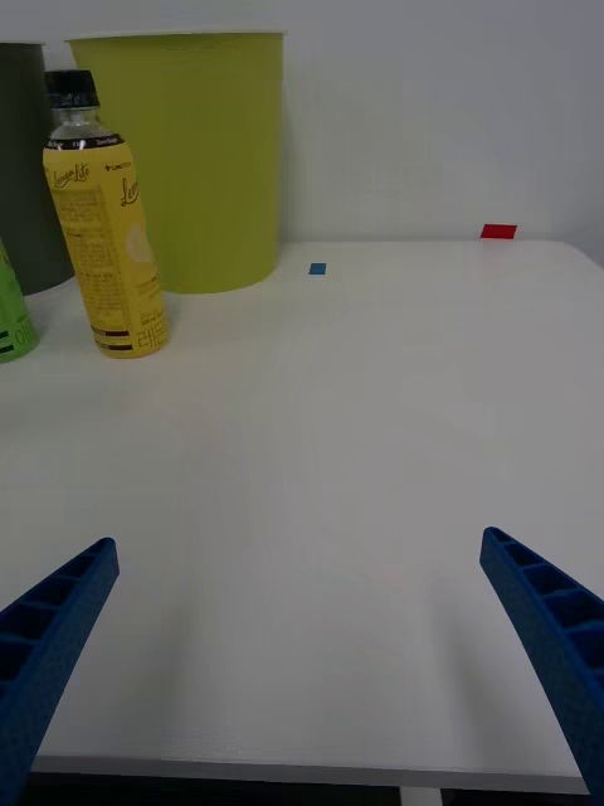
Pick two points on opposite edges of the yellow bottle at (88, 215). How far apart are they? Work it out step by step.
Actual span ≈ 5.9 cm
Opposite edges: (61, 222), (139, 203)
Span in pixels = sqrt((139 - 61)^2 + (222 - 203)^2) = 80 px
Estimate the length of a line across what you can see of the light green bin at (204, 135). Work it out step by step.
Actual span ≈ 23.1 cm
Opposite edges: (176, 34), (176, 291)
Span in pixels = 291 - 34 = 257 px
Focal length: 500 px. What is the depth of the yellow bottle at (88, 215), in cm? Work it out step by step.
Depth = focal length * actual span / span in pixels = 500 * 5.9 / 80 = 36.9 cm
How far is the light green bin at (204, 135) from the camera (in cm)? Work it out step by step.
Depth = focal length * actual span / span in pixels = 500 * 23.1 / 257 = 44.9 cm
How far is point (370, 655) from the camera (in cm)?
21.3
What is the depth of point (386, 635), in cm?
22.0
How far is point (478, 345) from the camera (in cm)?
43.1
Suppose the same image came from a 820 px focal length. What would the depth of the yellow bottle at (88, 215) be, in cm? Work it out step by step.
Depth = focal length * actual span / span in pixels = 820 * 5.9 / 80 = 60.5 cm
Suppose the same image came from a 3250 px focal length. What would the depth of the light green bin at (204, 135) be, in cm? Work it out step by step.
Depth = focal length * actual span / span in pixels = 3250 * 23.1 / 257 = 292.1 cm
